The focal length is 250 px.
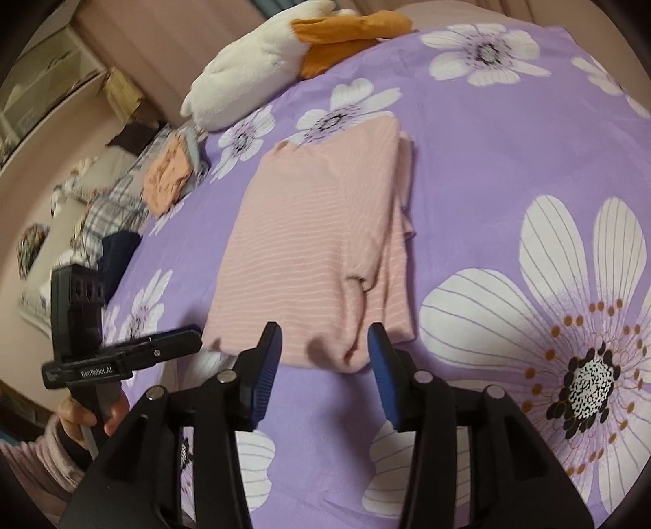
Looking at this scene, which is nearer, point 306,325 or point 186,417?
point 186,417

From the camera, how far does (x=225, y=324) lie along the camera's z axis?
0.19 metres

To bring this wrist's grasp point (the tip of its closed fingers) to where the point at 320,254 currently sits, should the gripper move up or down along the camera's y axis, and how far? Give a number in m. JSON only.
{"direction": "up", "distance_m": 0.045}

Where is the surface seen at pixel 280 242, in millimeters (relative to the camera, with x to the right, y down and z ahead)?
(-36, -19, 193)

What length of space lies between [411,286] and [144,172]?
1166 millimetres

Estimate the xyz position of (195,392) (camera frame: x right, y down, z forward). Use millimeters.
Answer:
(-46, 44, 71)

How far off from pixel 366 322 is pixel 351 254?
0.04 m

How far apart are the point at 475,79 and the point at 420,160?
218mm

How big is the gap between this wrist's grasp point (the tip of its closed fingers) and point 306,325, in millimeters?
24

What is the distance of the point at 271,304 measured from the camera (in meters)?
0.17

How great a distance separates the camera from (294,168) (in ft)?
0.81

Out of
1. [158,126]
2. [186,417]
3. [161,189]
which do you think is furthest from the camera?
[158,126]

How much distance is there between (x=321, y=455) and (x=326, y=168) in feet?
0.75

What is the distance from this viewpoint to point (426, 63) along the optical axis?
0.30m

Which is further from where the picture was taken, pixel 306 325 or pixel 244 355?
pixel 306 325

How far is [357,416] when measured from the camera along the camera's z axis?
0.399 feet

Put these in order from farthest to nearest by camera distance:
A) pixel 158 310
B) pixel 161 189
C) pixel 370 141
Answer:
pixel 161 189
pixel 158 310
pixel 370 141

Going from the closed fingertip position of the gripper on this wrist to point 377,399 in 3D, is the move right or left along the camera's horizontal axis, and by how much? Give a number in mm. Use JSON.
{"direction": "right", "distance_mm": 27}

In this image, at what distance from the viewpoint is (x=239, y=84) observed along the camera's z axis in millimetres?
422

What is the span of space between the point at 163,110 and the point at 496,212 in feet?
6.07

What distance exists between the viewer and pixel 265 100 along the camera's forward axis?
474 mm

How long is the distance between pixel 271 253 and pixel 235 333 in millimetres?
69

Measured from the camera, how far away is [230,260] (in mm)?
223

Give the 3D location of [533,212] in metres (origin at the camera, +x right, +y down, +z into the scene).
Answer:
(0.139, -0.037, 0.122)

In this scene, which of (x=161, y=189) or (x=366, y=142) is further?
(x=161, y=189)

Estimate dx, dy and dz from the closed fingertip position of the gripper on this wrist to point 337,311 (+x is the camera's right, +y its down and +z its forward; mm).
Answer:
(5, -11, 14)

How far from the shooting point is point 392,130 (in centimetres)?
18.2
